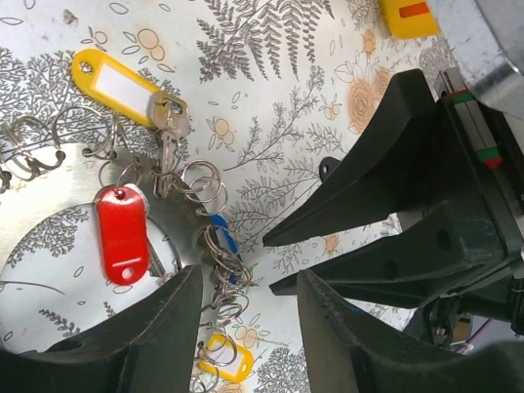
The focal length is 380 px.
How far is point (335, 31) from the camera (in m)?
0.290
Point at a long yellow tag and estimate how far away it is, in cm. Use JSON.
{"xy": [118, 75], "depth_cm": 18.0}
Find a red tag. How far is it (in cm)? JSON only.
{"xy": [123, 231], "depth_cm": 18.1}
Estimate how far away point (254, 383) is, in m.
0.257
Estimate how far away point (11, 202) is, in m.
0.154
